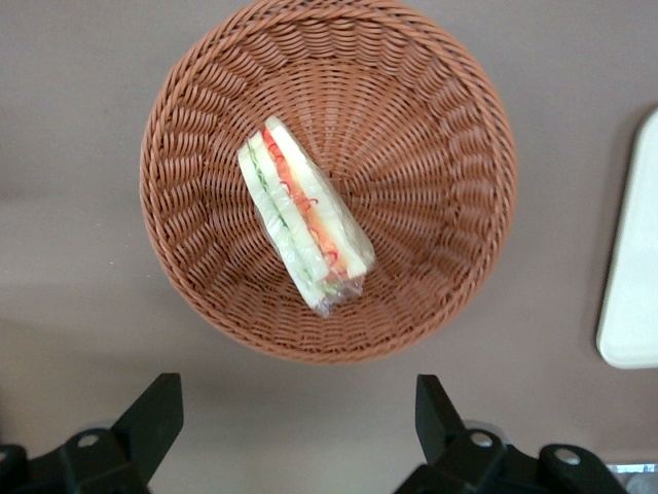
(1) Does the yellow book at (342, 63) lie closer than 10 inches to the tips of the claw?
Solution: There isn't a yellow book in this view.
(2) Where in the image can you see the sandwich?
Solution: (303, 216)
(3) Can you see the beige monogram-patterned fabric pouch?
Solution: Nope
